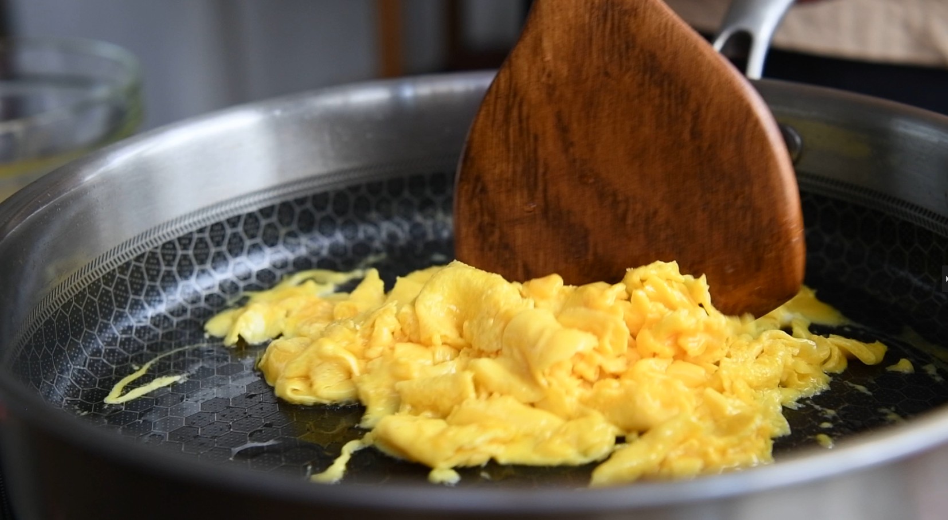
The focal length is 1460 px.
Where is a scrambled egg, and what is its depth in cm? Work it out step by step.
Pixel: (543, 366)
Edge pixels: (207, 328), (875, 362)
Apparent size = sqrt((875 - 207)^2 + (362 - 328)^2) = 669 px
Physical size ≈ 18.0 cm
Distance from the camera = focal length * physical size / apparent size = 1460 * 18.0 / 669 = 39.3 cm
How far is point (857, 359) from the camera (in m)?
0.411
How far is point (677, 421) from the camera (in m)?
0.368
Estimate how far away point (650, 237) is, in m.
0.422
